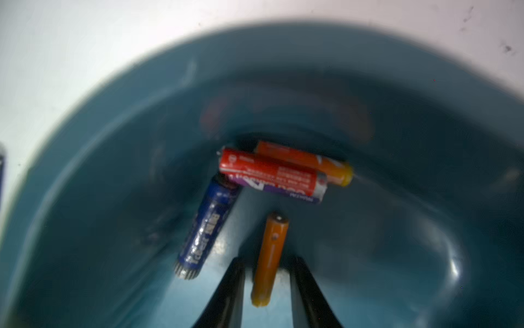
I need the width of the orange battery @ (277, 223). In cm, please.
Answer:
1.0 cm
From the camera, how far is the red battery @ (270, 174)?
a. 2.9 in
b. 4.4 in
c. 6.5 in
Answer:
a.
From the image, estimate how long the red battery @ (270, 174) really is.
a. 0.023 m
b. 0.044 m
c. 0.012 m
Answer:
b.
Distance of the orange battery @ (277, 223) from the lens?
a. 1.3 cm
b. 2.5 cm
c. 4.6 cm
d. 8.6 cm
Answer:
d.
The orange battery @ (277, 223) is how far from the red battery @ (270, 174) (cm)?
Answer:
2.6 cm
